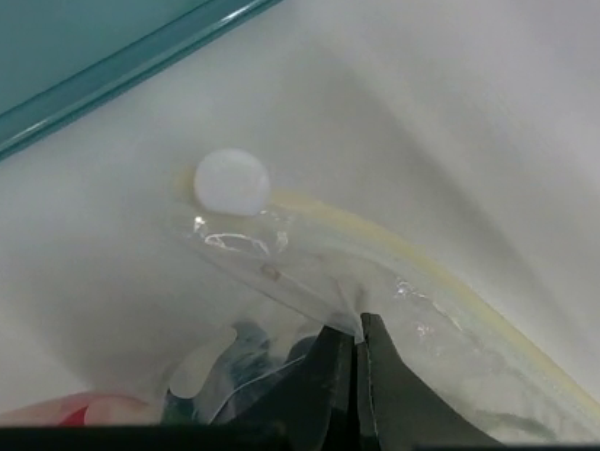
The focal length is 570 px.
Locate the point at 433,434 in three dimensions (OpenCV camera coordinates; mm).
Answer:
(18, 29, 75)

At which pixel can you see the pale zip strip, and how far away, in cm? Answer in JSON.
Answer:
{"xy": [500, 325], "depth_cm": 34.2}

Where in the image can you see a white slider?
[233,181]

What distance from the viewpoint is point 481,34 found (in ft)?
1.21

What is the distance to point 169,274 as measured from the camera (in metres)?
0.32

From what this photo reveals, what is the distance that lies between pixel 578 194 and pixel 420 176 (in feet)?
0.37

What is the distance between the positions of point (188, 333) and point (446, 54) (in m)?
0.23

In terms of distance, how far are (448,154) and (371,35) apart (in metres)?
0.09

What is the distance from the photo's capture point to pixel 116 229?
1.035ft

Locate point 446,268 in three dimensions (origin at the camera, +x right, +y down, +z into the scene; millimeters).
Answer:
(90, 26, 343)

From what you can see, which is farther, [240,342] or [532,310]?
[532,310]

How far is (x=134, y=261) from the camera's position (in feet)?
1.03

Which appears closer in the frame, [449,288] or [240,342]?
[240,342]

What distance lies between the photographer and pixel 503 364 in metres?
0.34

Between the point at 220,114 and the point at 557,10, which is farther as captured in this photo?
the point at 557,10

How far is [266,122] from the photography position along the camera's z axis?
1.107 ft

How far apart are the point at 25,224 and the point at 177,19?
0.14 m

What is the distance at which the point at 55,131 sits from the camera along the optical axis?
31.8cm

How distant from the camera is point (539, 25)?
379 mm
